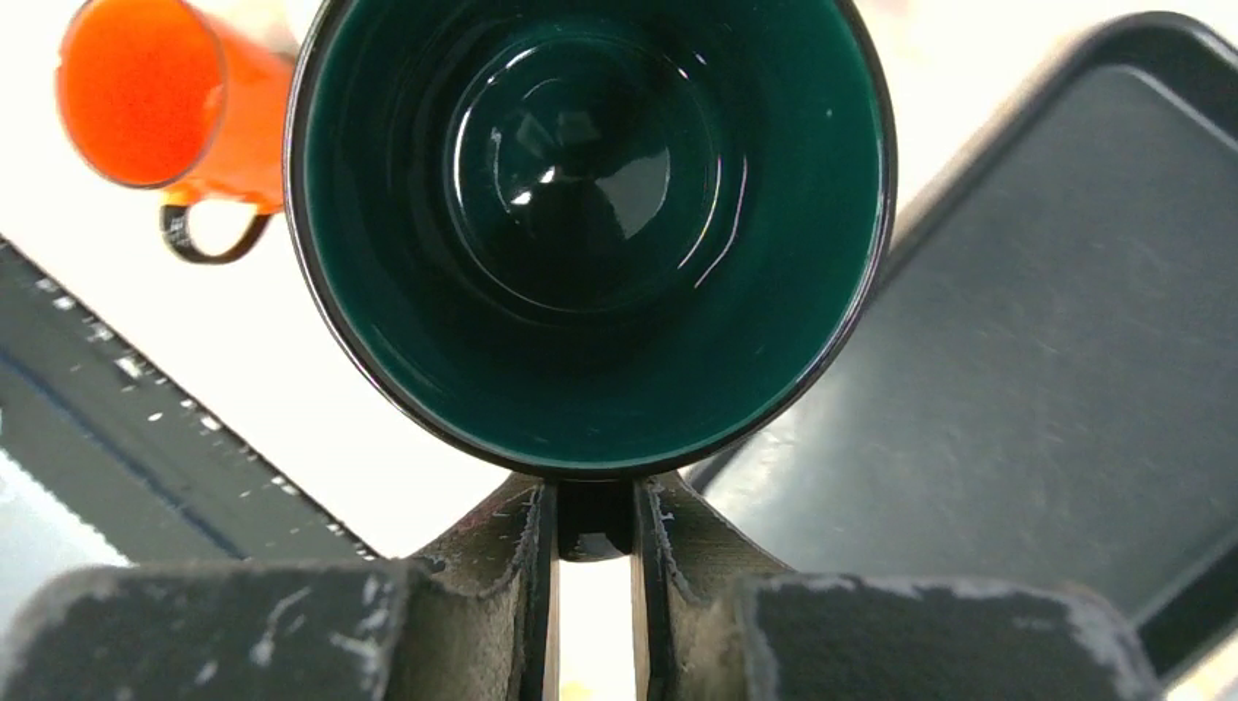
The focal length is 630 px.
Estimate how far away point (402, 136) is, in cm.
12.1
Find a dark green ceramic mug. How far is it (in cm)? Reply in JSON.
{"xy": [590, 171], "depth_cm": 14.7}
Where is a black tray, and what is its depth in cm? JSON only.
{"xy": [1008, 441], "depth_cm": 32.4}
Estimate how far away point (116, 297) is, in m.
0.399
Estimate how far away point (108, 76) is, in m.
0.297
